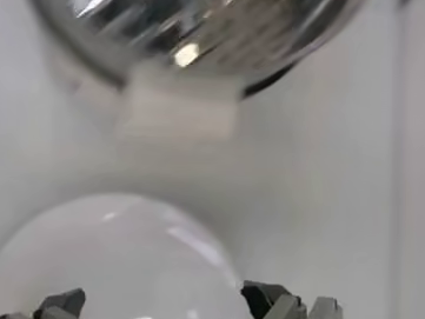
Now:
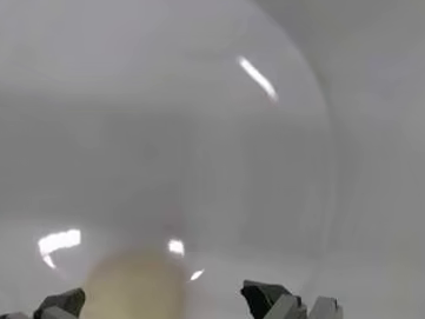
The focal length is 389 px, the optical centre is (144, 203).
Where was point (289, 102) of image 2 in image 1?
[203, 272]
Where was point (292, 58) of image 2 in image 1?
[204, 245]
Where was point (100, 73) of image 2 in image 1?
[82, 259]
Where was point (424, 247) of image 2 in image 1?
out of view
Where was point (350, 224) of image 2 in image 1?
out of view
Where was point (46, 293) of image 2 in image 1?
out of view
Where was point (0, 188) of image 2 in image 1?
out of view
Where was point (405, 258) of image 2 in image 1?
out of view
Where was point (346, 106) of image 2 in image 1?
[242, 269]
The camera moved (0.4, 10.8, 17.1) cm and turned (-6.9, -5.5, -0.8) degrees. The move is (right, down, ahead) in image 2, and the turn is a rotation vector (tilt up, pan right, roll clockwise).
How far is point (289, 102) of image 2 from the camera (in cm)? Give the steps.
In image 1: (203, 272)
Lens distortion: small
With the camera's turn undone = (203, 272) rotated by (6.9, 5.5, 0.8) degrees = (240, 226)
Shift in y = 226 - 102 = 124 px
Pixels from centre = 226 - 203 = 23 px
Depth = (focal length · move down - pixels from centre · move ahead) / shift = (389 · 10.8 - 23 · 17.1) / 124 = (4201.2 - 393.3) / 124 = 3807.9 / 124 = 30.7 cm
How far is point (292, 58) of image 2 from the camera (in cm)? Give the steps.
In image 1: (204, 245)
Lens distortion: small
With the camera's turn undone = (204, 245) rotated by (6.9, 5.5, 0.8) degrees = (242, 199)
Shift in y = 199 - 58 = 141 px
Pixels from centre = 199 - 203 = -4 px
Depth = (focal length · move down - pixels from centre · move ahead) / shift = (389 · 10.8 - (-4) · 17.1) / 141 = (4201.2 - (-68.4)) / 141 = 4269.6 / 141 = 30.3 cm
